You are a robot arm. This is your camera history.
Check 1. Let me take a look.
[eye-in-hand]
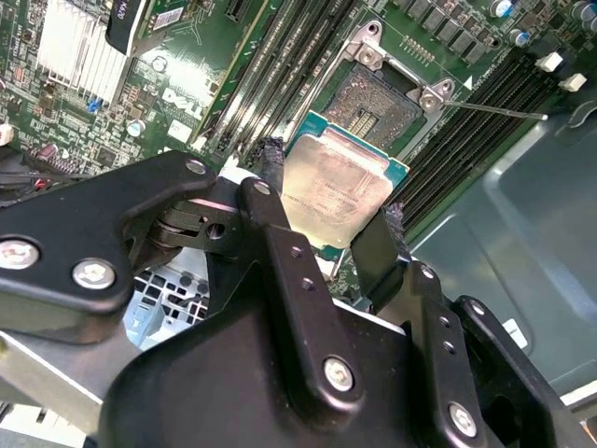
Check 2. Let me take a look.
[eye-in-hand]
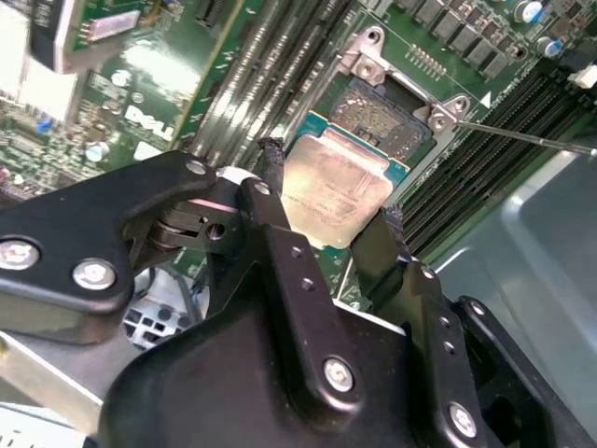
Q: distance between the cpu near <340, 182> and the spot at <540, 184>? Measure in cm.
13.5cm
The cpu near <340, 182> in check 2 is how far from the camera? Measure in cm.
14.1cm
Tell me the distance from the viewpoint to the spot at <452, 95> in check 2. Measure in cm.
18.2cm
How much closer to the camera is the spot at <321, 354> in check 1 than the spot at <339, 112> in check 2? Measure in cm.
12.3cm
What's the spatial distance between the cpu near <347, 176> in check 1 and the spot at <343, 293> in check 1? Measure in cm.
19.8cm
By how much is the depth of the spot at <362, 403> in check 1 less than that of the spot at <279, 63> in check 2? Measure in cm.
11.3cm
